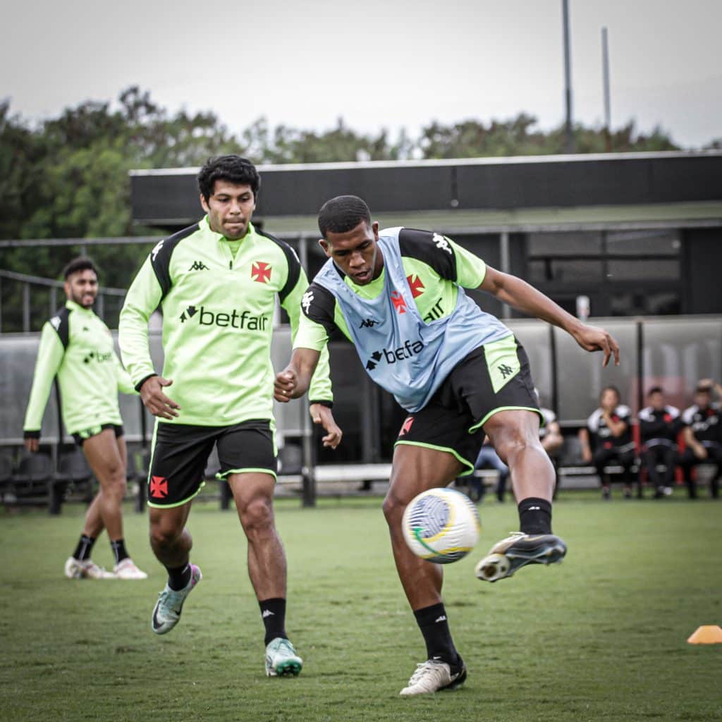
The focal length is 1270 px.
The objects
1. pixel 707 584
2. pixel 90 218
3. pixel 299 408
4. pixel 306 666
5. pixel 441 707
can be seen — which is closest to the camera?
pixel 441 707

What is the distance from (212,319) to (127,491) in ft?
58.2

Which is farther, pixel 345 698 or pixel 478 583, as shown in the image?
pixel 478 583

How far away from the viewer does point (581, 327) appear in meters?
5.44

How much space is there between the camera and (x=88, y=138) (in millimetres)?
59375

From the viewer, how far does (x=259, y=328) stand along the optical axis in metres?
6.71

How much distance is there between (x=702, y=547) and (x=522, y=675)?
270 inches

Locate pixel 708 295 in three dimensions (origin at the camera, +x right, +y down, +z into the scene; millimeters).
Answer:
(7450, -1414, 27281)

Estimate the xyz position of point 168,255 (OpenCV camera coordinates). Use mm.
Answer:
(-1001, -547, 6602)

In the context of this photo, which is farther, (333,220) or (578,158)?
(578,158)

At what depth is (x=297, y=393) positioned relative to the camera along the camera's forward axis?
19.0ft

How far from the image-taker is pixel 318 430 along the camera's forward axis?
2341 cm

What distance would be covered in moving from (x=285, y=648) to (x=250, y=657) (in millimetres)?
635

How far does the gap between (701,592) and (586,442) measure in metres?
12.5

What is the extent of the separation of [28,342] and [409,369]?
17503mm

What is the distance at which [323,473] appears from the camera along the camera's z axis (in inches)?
918

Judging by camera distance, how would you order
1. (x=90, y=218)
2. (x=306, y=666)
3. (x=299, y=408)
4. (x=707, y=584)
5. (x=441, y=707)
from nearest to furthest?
(x=441, y=707) < (x=306, y=666) < (x=707, y=584) < (x=299, y=408) < (x=90, y=218)

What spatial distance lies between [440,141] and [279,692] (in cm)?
6305

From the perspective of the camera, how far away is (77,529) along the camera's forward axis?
16828 millimetres

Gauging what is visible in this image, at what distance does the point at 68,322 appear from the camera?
11.1m

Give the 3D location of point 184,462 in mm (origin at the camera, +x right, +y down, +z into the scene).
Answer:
(-922, 528, 6637)

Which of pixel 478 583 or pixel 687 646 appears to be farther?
pixel 478 583

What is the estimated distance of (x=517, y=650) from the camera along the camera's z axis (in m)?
6.71
